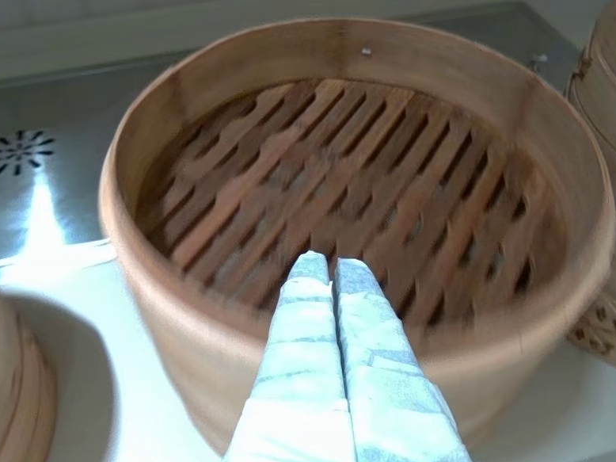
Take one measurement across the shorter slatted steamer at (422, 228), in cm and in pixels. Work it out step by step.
Actual size ≈ 23.6 cm
Edge pixels: (112, 243), (613, 220)
Size in pixels = sqrt((613 - 112)^2 + (243 - 220)^2) = 502 px
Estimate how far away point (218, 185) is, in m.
0.31
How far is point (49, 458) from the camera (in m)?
0.37
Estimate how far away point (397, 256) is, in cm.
27.6
